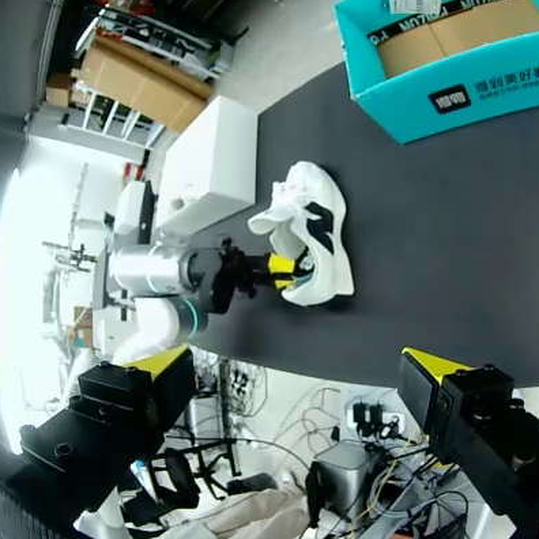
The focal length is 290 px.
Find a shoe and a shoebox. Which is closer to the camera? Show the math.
Shoe: pixel (304, 217), depth ≈ 46.9 cm
Shoebox: pixel (474, 36), depth ≈ 35.5 cm
Comparison: 35.5 < 46.9
Answer: shoebox
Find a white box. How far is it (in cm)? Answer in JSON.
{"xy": [225, 174], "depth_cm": 67.5}
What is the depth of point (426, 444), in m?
0.874
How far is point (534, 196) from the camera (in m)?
0.302
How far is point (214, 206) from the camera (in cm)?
73.3
